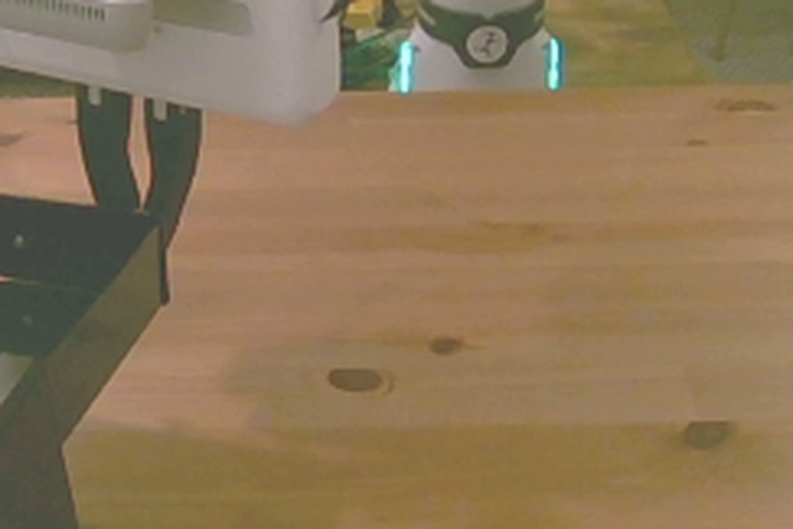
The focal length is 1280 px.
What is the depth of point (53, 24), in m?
0.596
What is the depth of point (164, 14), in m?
0.570
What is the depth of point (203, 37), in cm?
56.2
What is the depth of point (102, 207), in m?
0.633
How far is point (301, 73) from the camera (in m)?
0.546
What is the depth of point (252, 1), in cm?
54.5
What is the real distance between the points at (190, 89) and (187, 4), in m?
0.038
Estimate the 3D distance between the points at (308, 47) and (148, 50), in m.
0.080
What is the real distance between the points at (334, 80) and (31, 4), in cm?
15.0
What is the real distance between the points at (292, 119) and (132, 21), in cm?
8.7
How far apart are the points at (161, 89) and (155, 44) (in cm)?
2.1
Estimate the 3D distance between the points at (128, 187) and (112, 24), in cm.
9.7
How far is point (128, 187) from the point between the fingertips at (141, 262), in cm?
3.9
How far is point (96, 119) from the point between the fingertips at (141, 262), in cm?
8.1
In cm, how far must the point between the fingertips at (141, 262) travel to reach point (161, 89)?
10.7
